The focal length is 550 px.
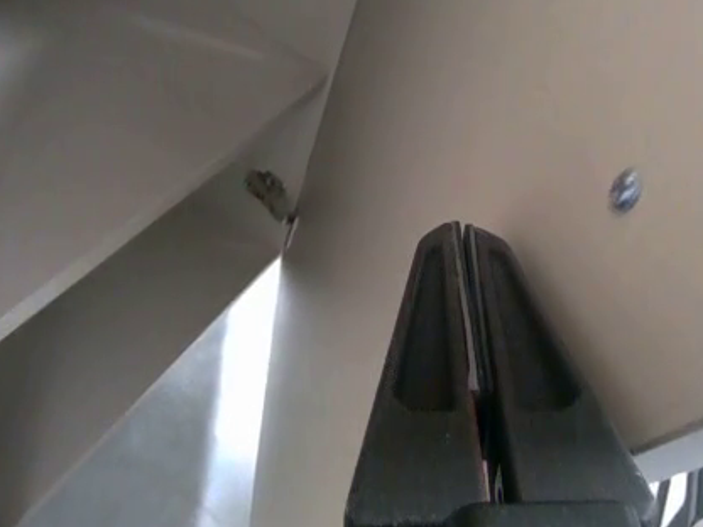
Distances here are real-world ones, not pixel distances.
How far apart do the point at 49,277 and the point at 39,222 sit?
0.130 feet

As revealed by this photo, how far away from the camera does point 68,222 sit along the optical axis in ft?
1.14

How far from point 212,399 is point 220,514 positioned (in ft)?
0.44

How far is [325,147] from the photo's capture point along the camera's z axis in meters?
0.47

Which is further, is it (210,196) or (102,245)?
(210,196)

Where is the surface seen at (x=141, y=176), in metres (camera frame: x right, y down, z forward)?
(-0.134, -0.056, 0.377)

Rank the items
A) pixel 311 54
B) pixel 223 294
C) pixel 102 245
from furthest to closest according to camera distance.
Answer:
pixel 223 294, pixel 311 54, pixel 102 245

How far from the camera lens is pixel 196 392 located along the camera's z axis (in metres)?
0.70

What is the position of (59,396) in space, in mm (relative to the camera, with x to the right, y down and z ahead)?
(-264, 122, 538)

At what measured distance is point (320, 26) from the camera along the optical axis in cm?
44.5

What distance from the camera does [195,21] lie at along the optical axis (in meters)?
0.47

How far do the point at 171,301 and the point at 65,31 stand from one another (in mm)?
282

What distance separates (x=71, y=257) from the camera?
336mm

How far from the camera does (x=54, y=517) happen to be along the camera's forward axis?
60.8cm

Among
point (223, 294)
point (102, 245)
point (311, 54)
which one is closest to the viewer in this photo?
point (102, 245)

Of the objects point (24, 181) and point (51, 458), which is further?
point (51, 458)

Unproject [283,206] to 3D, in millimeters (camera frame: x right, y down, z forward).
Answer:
(-69, -60, 598)

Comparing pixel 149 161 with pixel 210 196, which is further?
pixel 210 196

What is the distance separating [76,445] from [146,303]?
5.99 inches

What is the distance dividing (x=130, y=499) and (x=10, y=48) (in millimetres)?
461

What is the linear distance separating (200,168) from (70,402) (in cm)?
28.8

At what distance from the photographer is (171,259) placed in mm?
641

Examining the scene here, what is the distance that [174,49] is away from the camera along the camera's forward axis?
448mm
